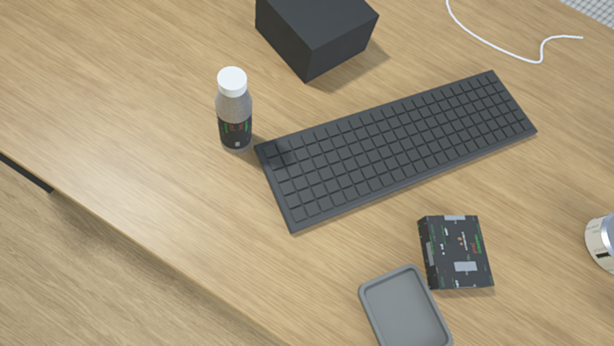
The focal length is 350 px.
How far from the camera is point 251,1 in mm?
600

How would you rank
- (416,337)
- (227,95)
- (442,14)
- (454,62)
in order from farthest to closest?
1. (442,14)
2. (454,62)
3. (416,337)
4. (227,95)

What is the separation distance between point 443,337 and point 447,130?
0.944 feet

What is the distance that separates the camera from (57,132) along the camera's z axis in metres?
0.457

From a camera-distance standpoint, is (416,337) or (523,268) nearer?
(416,337)

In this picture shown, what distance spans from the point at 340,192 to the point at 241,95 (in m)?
0.180

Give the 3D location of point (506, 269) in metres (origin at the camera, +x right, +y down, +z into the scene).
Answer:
(0.270, 0.130, 0.477)

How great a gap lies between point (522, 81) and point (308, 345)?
56.5cm

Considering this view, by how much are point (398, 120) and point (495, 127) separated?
0.523ft

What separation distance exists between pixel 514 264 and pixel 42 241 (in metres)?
1.226

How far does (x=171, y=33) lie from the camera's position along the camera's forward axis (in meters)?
0.548

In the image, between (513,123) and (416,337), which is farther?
(513,123)

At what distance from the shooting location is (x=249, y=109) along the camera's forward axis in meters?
0.403

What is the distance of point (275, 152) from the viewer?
0.474m

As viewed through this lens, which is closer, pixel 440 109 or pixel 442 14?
pixel 440 109

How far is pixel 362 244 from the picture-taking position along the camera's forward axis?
0.460 m

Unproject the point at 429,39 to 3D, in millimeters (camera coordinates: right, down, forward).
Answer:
(218, -237, 628)

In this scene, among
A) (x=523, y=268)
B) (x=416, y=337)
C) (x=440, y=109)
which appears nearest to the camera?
(x=416, y=337)

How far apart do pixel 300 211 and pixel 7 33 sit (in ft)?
1.609

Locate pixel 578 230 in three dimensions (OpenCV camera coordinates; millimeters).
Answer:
(399, 84, 518)

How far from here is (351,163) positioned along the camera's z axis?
19.11 inches

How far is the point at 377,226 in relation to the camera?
47.3 centimetres

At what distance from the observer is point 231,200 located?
0.457 meters
